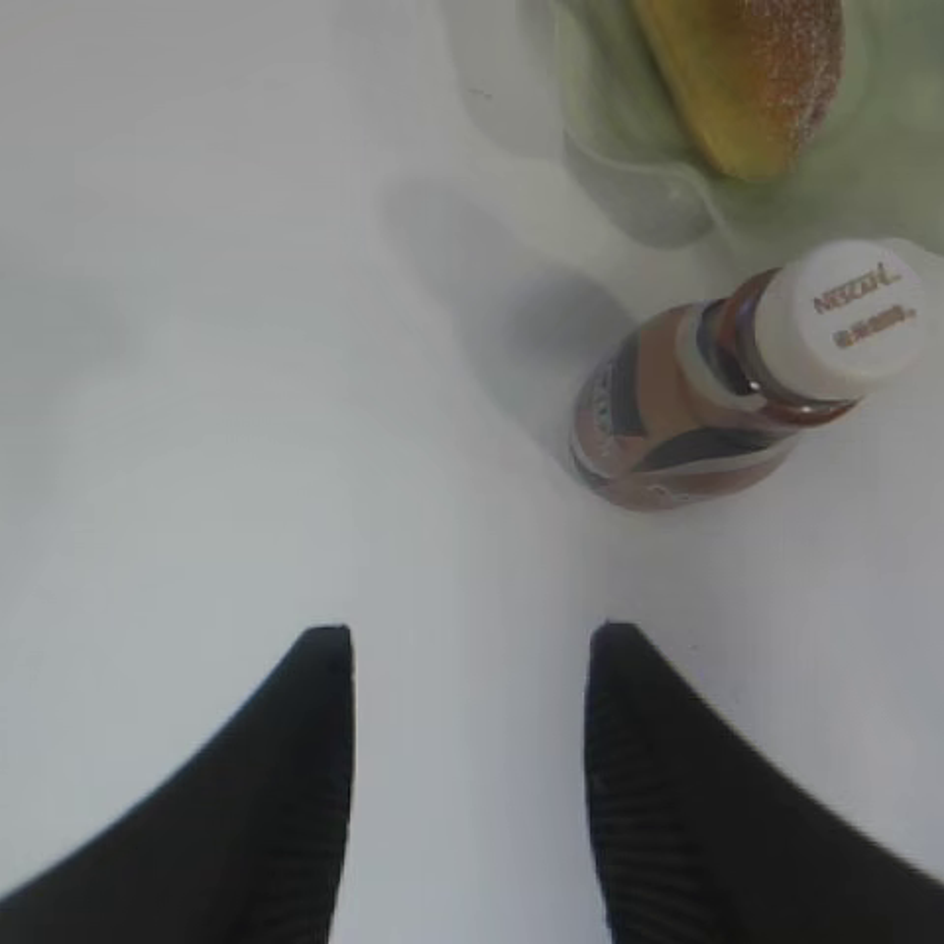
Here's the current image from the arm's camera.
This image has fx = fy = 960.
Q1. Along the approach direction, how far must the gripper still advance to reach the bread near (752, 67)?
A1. 24.7 cm

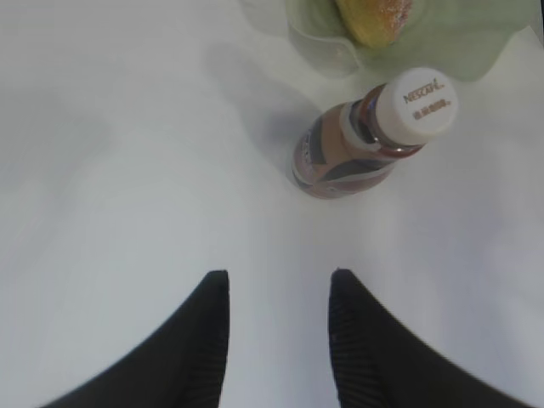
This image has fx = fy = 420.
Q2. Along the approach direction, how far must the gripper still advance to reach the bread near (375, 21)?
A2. 23.6 cm

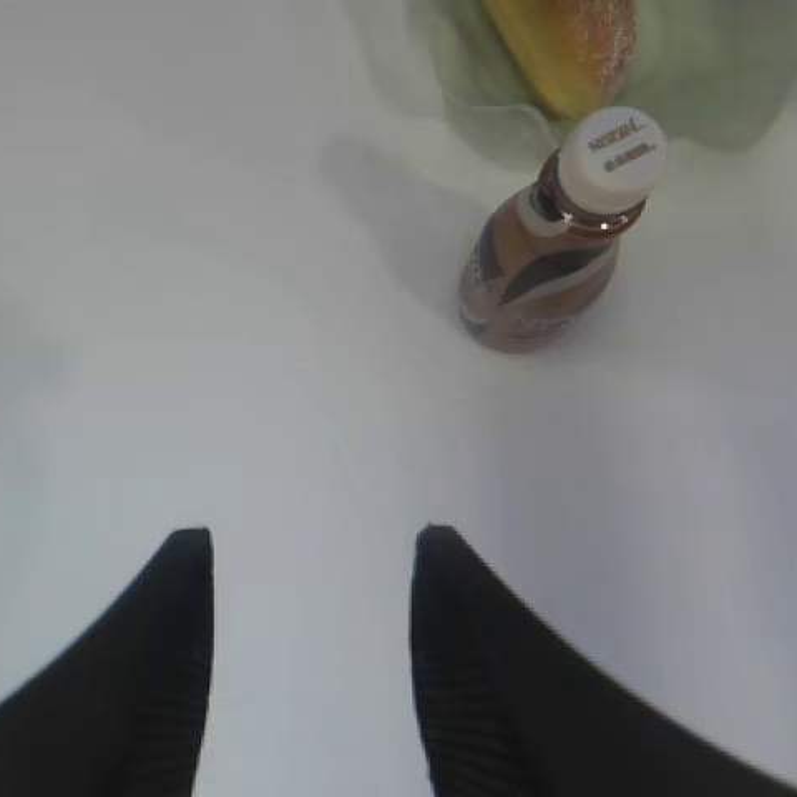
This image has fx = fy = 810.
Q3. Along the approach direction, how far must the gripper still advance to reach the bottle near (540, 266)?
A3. 21.3 cm

